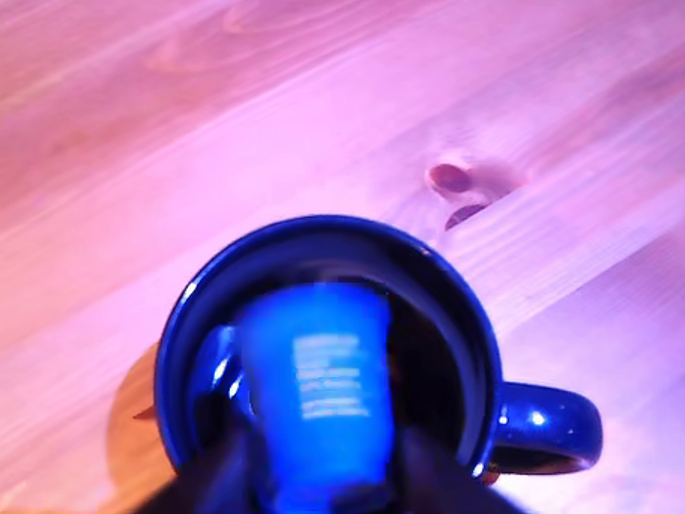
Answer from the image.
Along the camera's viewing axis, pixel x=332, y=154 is 28.3 cm out.
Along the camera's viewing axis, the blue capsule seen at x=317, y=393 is 11.9 cm out.
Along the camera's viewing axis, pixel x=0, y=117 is 27.5 cm out.
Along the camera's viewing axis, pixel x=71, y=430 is 23.5 cm out.
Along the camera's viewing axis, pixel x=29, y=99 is 27.9 cm out.
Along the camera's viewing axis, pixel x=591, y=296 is 27.0 cm out.
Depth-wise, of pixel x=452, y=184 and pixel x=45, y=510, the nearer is pixel x=45, y=510.
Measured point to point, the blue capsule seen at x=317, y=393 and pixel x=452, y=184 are 17.9 cm apart.
